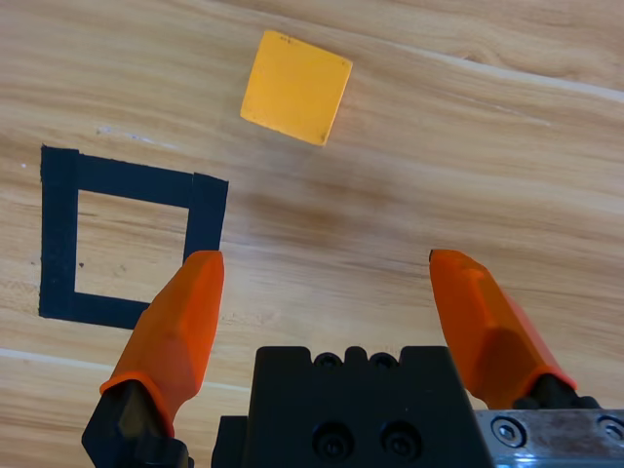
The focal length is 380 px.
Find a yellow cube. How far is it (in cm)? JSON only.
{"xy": [295, 85], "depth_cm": 16.4}
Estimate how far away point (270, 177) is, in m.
0.213
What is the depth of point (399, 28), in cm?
19.4
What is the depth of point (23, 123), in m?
0.202
